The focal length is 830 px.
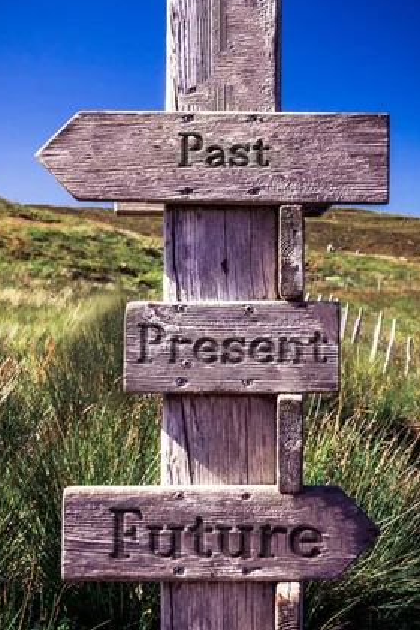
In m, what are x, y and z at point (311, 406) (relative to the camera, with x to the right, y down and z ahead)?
(0.75, 0.67, 6.15)

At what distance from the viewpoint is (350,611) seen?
428 cm

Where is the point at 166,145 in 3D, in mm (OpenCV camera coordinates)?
(-127, -494, 2427)

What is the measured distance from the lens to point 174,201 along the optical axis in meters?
2.42

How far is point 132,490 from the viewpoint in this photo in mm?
2471

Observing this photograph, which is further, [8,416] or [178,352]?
[8,416]

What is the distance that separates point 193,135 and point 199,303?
49 centimetres

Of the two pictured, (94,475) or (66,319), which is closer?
(94,475)

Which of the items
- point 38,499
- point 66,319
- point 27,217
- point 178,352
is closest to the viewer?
point 178,352

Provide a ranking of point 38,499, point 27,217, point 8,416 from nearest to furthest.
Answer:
point 38,499, point 8,416, point 27,217

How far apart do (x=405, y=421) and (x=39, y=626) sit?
6.29 meters

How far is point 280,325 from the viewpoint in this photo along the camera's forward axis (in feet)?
7.83

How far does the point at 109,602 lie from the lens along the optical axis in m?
3.64

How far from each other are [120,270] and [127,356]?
3098 centimetres

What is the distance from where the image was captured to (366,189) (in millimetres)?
2433

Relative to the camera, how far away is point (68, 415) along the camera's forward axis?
525cm

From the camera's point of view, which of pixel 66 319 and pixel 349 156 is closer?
pixel 349 156

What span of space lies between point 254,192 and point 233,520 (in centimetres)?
95

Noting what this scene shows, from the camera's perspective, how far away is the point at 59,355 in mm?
7935

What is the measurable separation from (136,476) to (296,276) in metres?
1.86

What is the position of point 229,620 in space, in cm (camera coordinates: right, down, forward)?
(6, 90, 250)

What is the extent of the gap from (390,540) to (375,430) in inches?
103

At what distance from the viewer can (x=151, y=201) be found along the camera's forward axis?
2.43 m
